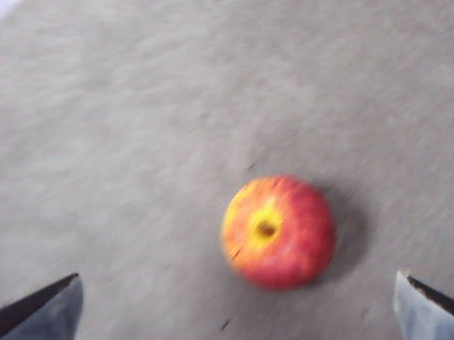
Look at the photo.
how much further forward from the fingertips to the apple
Tell me briefly. About 0.147m along the axis.
sideways move needed to align with the apple? Tell me briefly. About 0.022m right, I think.
